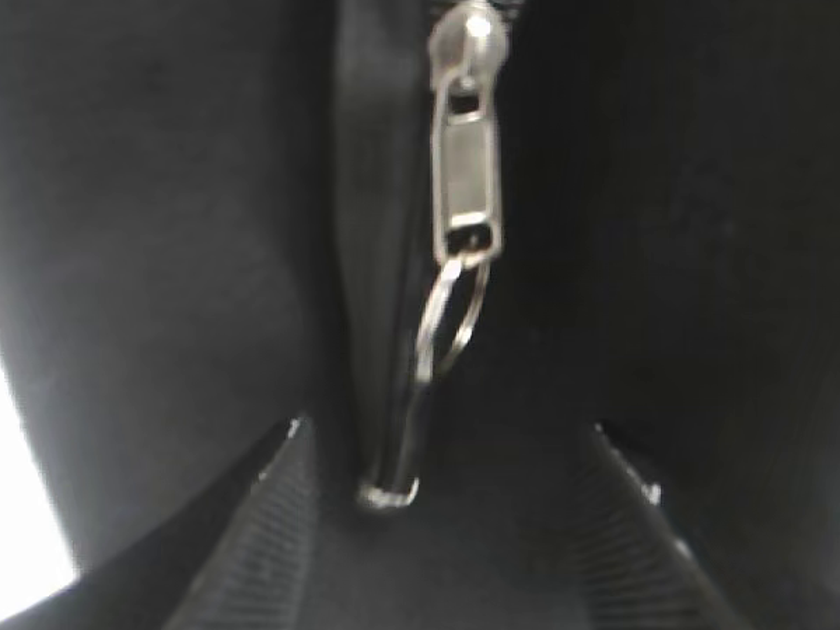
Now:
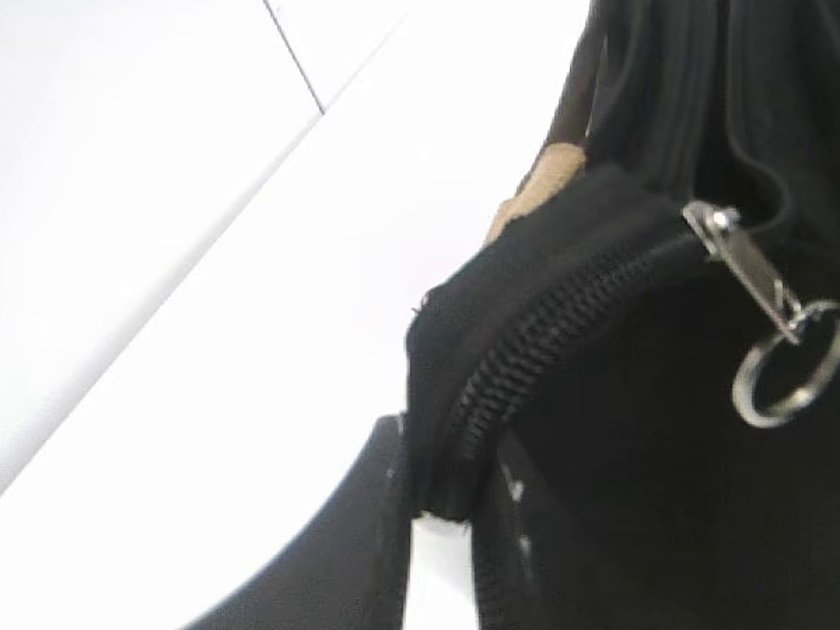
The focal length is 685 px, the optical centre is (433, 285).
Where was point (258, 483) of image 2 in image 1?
out of view
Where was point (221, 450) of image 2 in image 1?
out of view
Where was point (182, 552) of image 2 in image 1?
out of view
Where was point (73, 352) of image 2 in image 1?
out of view
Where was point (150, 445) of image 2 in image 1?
out of view
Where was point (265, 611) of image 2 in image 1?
on the gripper
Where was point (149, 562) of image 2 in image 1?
out of view
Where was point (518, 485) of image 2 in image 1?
on the gripper
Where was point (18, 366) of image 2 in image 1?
out of view
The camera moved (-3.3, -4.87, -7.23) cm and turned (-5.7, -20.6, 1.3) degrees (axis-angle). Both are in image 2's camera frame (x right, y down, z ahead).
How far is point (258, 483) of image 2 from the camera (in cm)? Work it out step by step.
In image 1: out of view, so can't triangulate
Depth by eye ~ 29.9 cm
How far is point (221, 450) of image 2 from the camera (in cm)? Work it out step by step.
In image 1: out of view, so can't triangulate
Depth by eye ~ 31.3 cm
